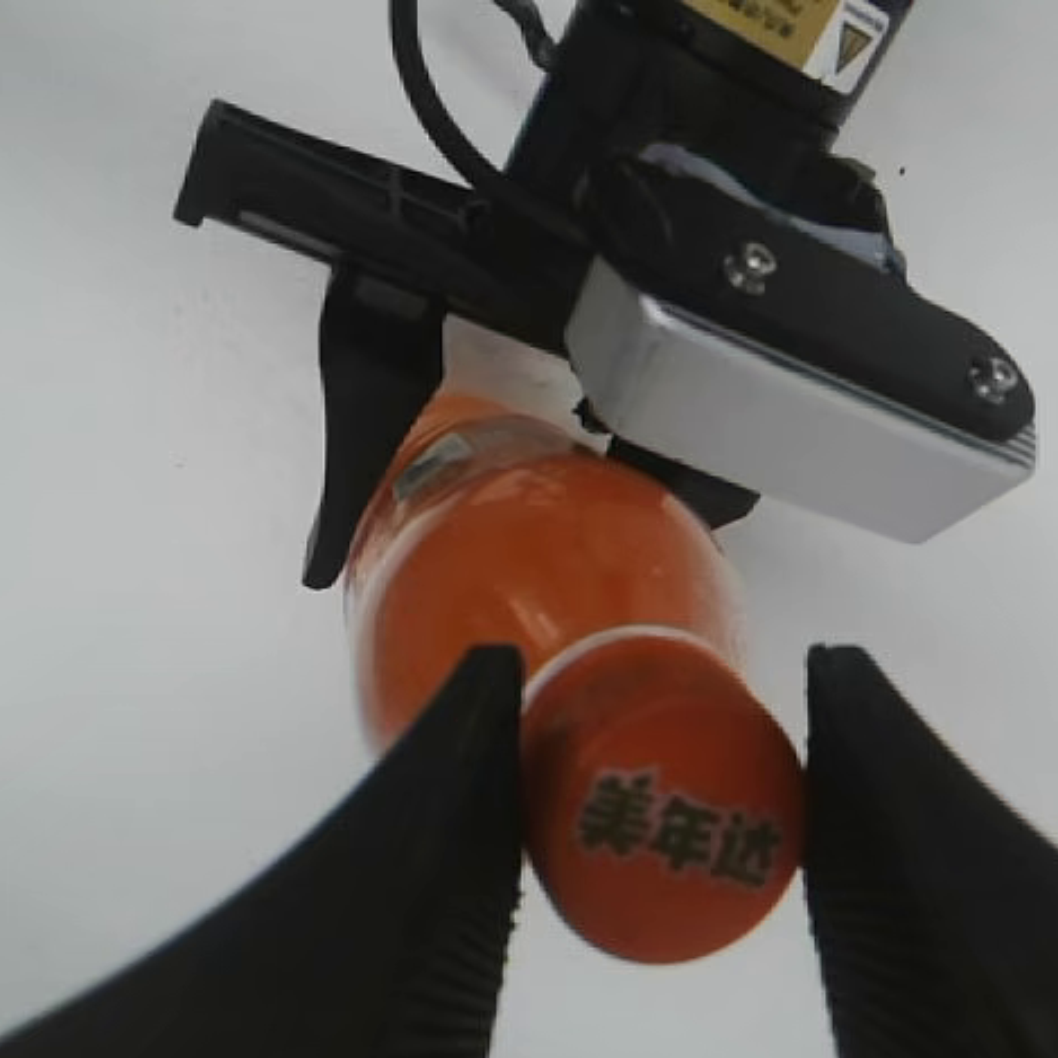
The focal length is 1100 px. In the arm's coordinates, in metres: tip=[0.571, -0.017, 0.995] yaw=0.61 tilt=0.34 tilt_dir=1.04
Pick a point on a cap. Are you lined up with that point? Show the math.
Cap: at (664, 833)
Where the gripper would land: (669, 732)
Error right in the picture ≈ -0.003 m
Error up in the picture ≈ -0.008 m
Picture right, in the arm's axes = (cos(yaw), sin(yaw)) = (cos(0.61), sin(0.61)) = (0.820, 0.573)
Picture up, in the arm's axes = (-sin(yaw), cos(yaw)) = (-0.573, 0.820)
Move = error right × picture right + error up × picture up = -0.003 × (0.820, 0.573) + (-0.008) × (-0.573, 0.820) = (0.002, -0.008) m
New position = tip + move = (0.571, -0.017) + (0.002, -0.008) = (0.573, -0.025) m
Length of the move = √(0.002² + (-0.008)²) = 0.008 m
Lined up (within 0.02 m)? 0.008 < 0.02, so yes
